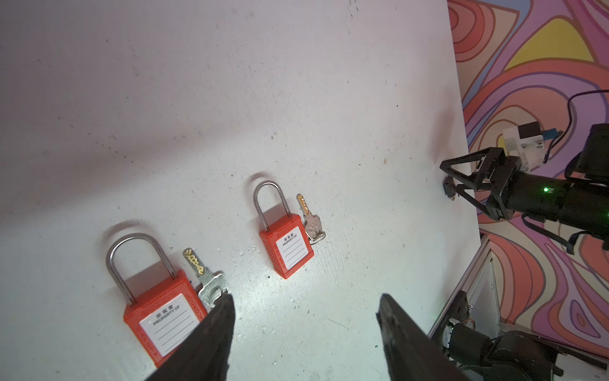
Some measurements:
What is the camera-frame offset (left/right, up/down, forward/back) of the padlock seen at (166,312) relative to the silver key seen at (214,282)? [inches]
Answer: 0.7in left, 0.2in down and 1.4in back.
Imagine sliding the padlock seen at (166,312) to where the shackle seen at (138,236) is: how far left/right, up/down and forward/back does it go, by the camera's axes? [inches]
Answer: 0.7in left, 2.0in up and 0.1in back.
